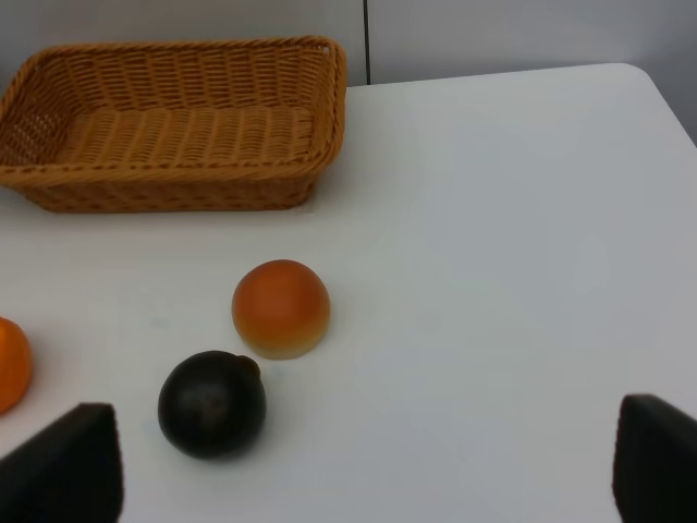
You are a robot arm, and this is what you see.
Which of the gripper's sides, right or left, faces the dark fruit @ (x=211, y=409) from the wrist camera's view?
(1) left (2) right
(1) left
Rotate this picture by 180°. Which side is the orange @ (x=15, y=351) on relative to the dark fruit @ (x=211, y=409), right or left?
(1) left (2) right
(2) right
